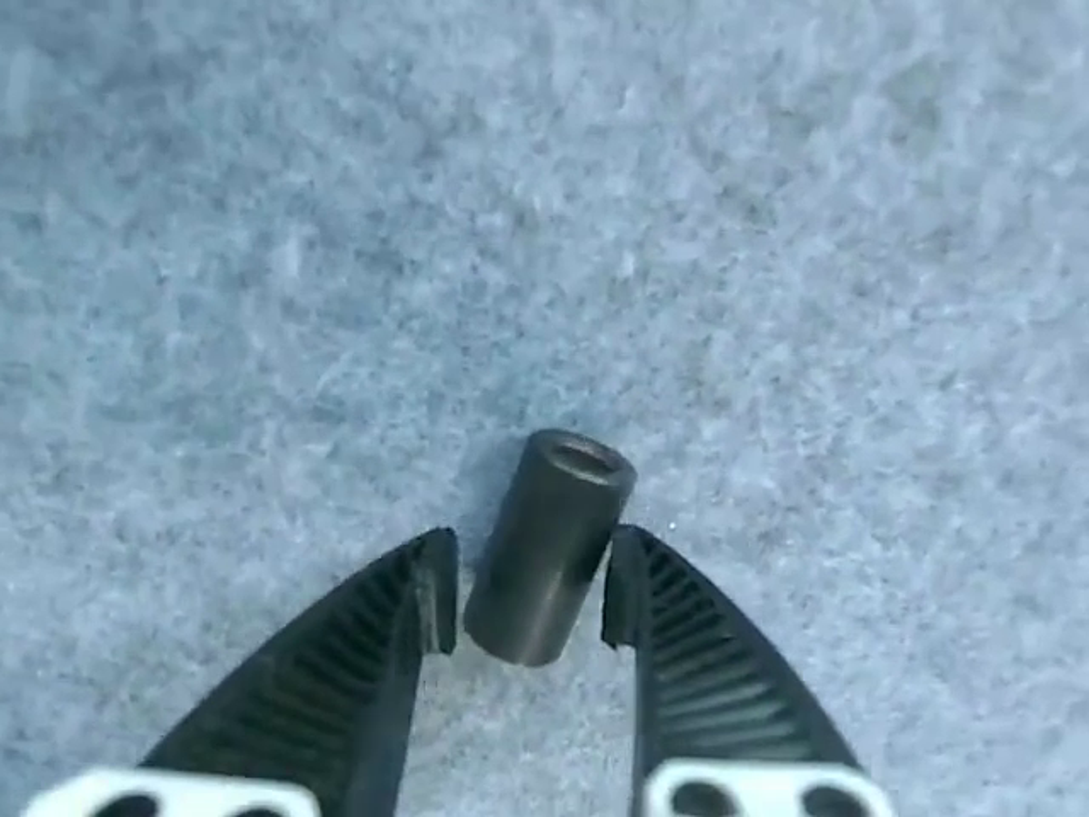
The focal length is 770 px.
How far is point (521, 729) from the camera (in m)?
0.146
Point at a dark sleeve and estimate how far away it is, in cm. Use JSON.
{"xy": [548, 545], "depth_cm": 11.4}
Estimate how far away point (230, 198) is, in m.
0.117
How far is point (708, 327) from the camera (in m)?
0.125
